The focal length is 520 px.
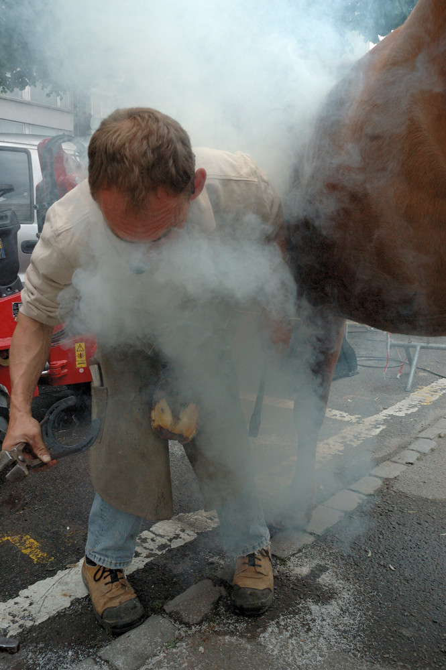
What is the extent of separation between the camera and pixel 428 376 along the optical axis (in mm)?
5930

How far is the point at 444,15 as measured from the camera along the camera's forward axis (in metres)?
1.09

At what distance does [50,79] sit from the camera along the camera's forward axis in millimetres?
2217

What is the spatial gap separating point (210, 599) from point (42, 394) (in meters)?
3.13

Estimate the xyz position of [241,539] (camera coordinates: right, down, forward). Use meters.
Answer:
(0.07, 0.78, 1.99)

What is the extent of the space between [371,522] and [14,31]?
2.65 m

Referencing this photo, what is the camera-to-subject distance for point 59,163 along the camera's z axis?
3.67 meters

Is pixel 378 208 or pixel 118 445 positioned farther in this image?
pixel 118 445

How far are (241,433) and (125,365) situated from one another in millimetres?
512

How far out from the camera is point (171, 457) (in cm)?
338

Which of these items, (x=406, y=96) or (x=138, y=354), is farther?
(x=138, y=354)

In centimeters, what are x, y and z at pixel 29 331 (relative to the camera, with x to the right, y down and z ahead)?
(-64, -1, 172)

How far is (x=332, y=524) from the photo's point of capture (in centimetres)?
252

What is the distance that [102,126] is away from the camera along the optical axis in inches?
52.6

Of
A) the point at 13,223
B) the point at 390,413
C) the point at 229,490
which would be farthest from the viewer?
the point at 390,413

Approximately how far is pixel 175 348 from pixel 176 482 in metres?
1.43

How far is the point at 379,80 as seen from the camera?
1.26 m

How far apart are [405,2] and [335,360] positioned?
1.44 m

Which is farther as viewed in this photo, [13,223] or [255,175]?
[13,223]

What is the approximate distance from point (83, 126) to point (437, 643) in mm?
2558

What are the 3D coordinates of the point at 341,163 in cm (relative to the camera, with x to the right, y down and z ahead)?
(31, -45, 137)

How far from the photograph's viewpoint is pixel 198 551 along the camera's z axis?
227 centimetres

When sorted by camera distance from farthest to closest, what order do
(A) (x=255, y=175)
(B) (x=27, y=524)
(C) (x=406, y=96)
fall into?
(B) (x=27, y=524), (A) (x=255, y=175), (C) (x=406, y=96)
